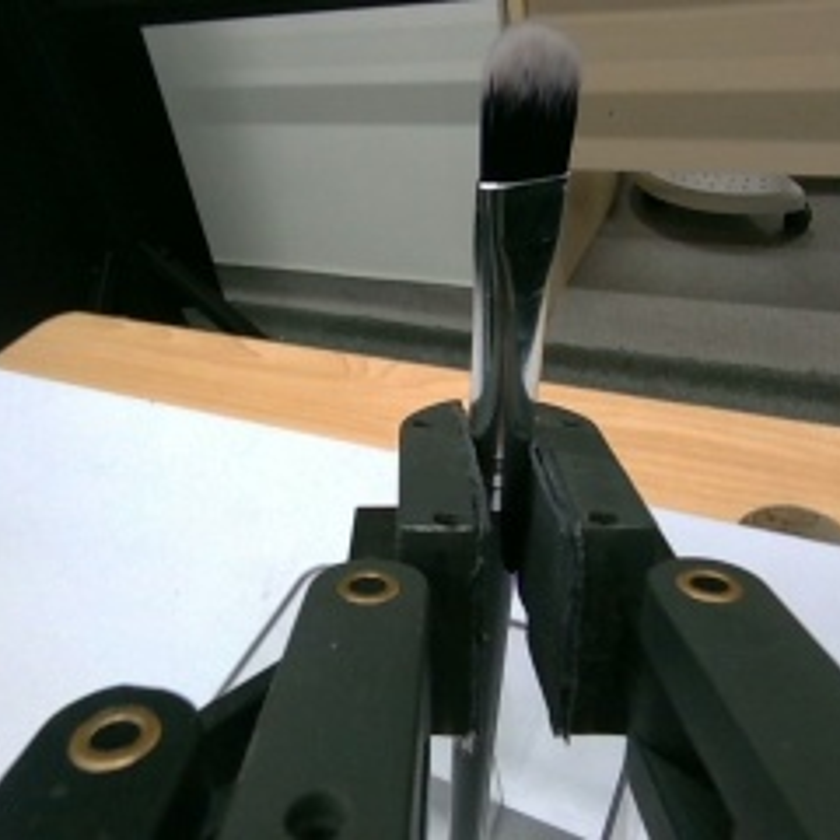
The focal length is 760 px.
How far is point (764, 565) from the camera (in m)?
0.29
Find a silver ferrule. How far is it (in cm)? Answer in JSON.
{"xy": [516, 232], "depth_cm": 8.3}
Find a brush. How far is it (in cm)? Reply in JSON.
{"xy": [533, 68], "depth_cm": 7.5}
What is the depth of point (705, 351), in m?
1.43
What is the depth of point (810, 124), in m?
1.16
